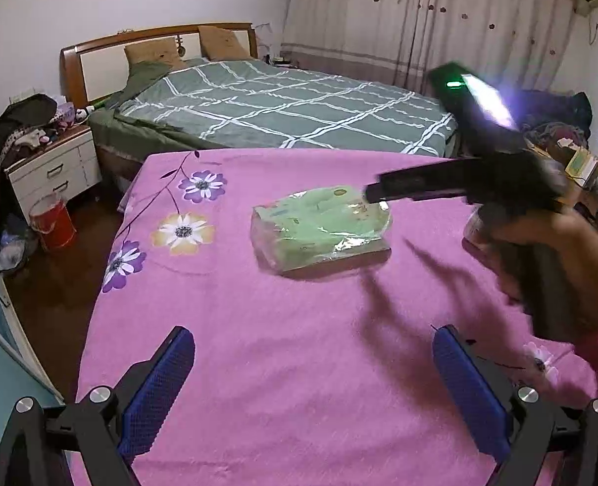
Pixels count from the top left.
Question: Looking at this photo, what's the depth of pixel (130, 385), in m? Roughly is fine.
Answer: roughly 0.07 meters

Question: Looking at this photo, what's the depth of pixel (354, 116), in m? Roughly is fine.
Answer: roughly 1.32 meters

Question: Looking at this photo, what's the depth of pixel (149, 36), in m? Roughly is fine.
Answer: roughly 1.70 meters

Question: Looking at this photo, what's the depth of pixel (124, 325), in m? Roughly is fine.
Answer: roughly 0.22 meters

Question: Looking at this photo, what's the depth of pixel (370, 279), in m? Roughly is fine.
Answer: roughly 0.28 meters

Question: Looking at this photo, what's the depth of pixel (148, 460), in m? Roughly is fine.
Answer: roughly 0.14 meters

